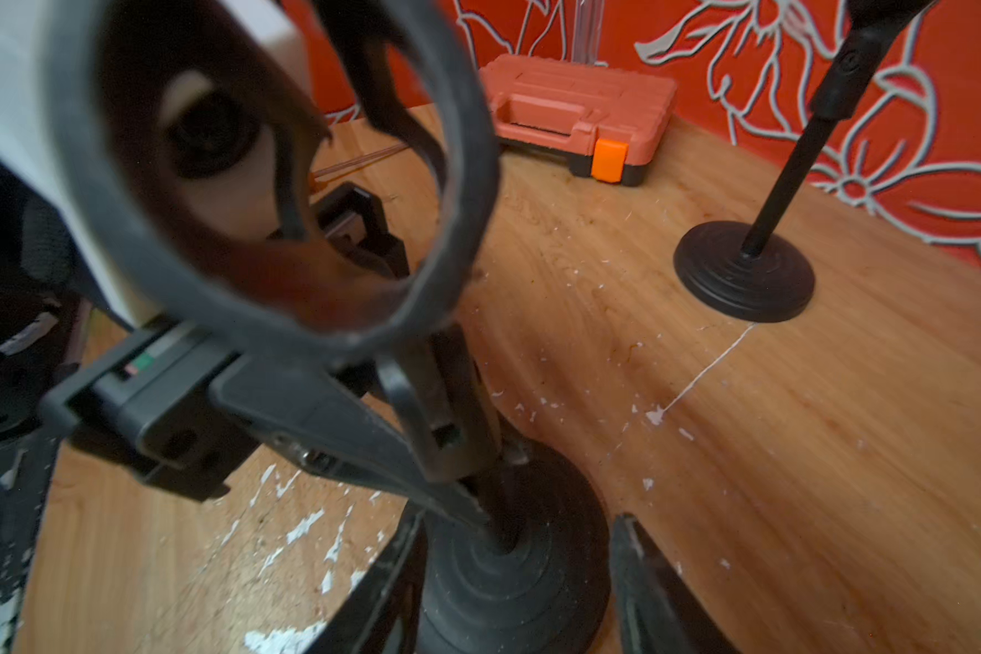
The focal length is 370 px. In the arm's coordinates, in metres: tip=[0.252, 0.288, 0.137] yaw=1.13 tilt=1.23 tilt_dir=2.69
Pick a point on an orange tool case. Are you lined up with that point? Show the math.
Orange tool case: pixel (592, 114)
Spot straight below the gripper: (516, 613)
Gap right in the image ≈ 0.080 m
Gap up in the image ≈ 0.425 m
Image right, in the arm's axes = (cos(yaw), sin(yaw)) = (cos(1.13), sin(1.13)) = (0.427, 0.904)
Image up, in the arm's axes = (-sin(yaw), cos(yaw)) = (-0.904, 0.427)
Move = gap right × image right + gap up × image up = 0.080 × (0.427, 0.904) + 0.425 × (-0.904, 0.427) = (-0.350, 0.254) m
Goal = tip + move = (0.252, 0.288) + (-0.350, 0.254) = (-0.098, 0.542) m
Length of the move = √((-0.350)² + 0.254²) = 0.432 m
Lined up (within 0.02 m)? 0.432 ≥ 0.02, so no
